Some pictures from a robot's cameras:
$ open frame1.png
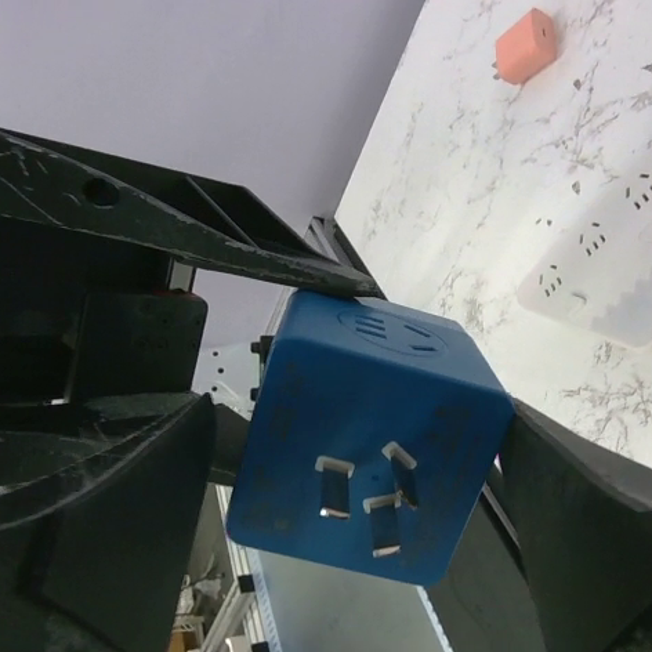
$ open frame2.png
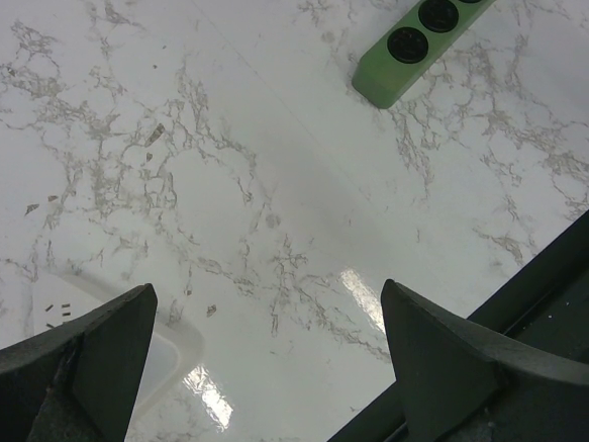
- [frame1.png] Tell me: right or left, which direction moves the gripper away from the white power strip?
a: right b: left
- b
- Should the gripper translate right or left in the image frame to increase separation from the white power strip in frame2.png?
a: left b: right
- b
